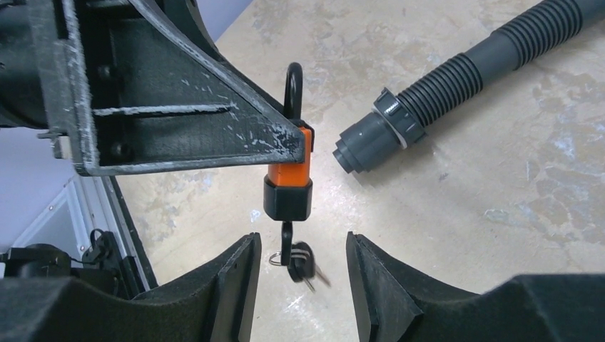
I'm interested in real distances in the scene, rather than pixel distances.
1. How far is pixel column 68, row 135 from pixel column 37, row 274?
0.368 metres.
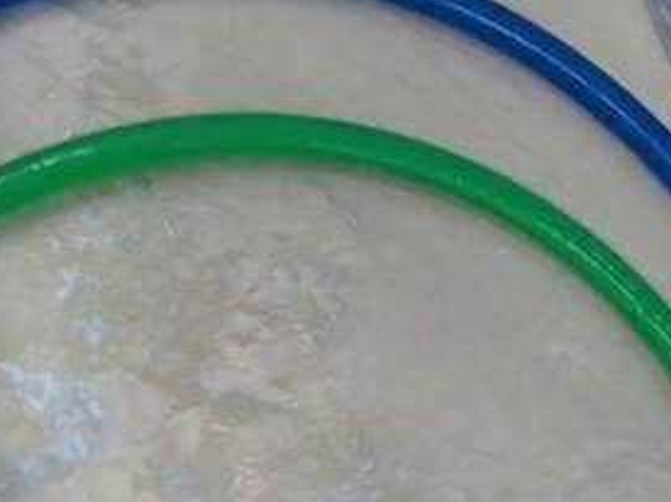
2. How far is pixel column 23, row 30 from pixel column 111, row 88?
0.027 metres.
